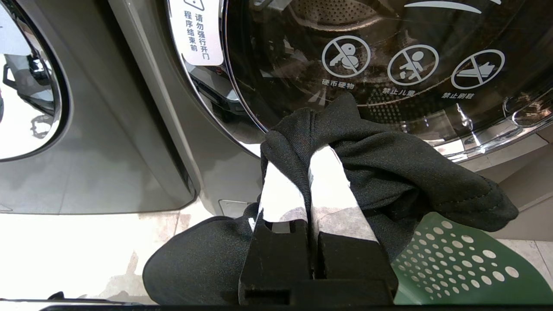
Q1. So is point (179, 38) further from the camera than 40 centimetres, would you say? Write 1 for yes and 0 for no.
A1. 0

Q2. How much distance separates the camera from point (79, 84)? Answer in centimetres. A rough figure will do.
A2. Estimated at 39 centimetres.

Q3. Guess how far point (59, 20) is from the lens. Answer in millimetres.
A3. Point (59, 20) sits about 324 millimetres away.

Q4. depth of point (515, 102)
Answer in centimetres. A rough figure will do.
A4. Its depth is about 36 centimetres.

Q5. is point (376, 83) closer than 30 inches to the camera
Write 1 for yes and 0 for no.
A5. 1

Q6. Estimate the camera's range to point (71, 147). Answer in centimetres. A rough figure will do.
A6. About 51 centimetres.

